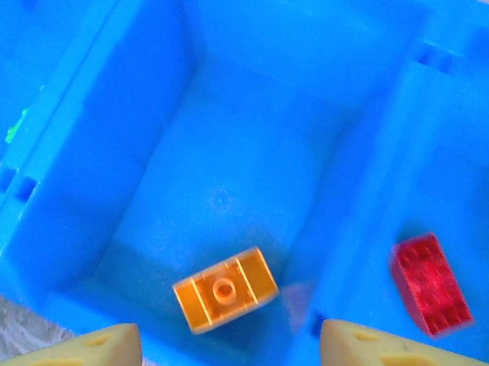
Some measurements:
The red lego is how far from the camera? Report lengths in centimeters. -> 23 cm
How broad is the red lego? Report lengths in centimeters. -> 4 cm
What's the overall length of the red lego? Report lengths in centimeters. -> 6 cm
